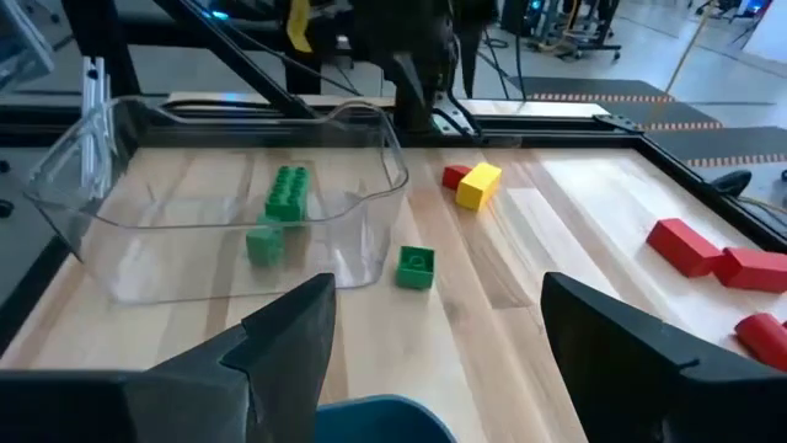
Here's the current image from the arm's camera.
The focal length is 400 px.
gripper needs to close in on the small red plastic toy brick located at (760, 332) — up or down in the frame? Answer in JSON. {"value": "down"}
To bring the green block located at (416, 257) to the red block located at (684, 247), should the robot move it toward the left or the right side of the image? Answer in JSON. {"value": "right"}
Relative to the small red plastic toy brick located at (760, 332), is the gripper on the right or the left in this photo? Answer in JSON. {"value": "left"}
